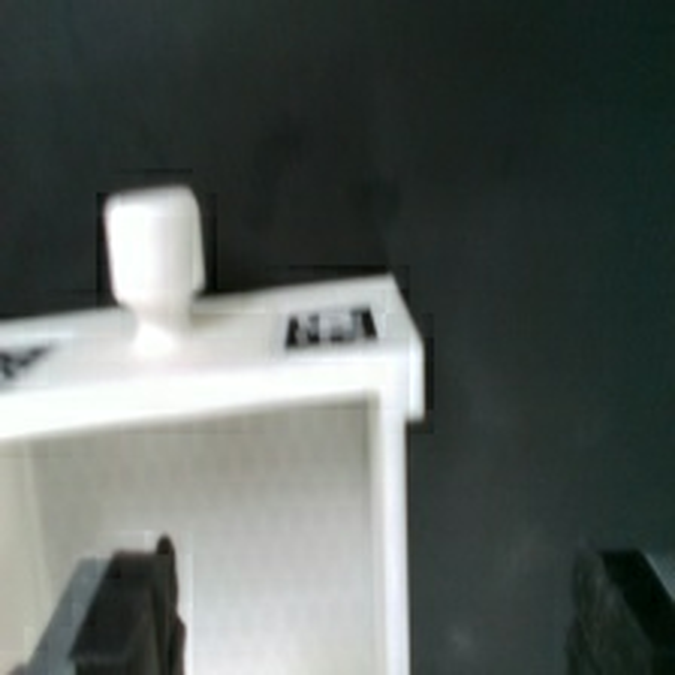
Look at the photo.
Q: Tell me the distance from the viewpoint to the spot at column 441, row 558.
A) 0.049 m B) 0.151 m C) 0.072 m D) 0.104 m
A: B
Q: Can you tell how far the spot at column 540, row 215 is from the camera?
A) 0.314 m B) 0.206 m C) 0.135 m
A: C
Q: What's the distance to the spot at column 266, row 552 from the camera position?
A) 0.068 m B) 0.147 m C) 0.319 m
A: B
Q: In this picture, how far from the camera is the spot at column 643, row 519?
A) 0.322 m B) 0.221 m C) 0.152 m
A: C
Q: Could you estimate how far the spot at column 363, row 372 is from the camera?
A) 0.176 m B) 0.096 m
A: B
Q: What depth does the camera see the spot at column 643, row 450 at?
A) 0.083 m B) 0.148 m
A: B
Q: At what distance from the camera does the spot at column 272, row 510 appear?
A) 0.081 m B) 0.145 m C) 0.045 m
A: B
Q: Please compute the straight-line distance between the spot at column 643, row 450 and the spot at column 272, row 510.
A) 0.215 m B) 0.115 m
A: B
